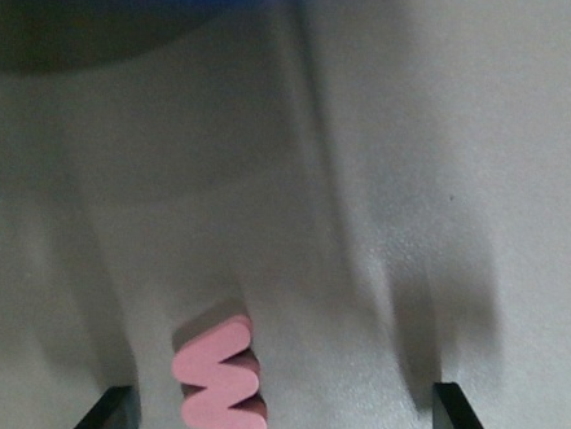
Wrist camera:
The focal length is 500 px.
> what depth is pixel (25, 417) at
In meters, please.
0.158 m, roughly.
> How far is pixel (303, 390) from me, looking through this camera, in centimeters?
Depth: 15.3 cm.
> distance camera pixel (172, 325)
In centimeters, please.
It's about 15.3 cm away.
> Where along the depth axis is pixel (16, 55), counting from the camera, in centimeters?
It's 14.5 cm away.
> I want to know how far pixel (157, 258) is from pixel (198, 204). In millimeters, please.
That's roughly 20 mm.
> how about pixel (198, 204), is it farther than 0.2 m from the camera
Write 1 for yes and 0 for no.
0
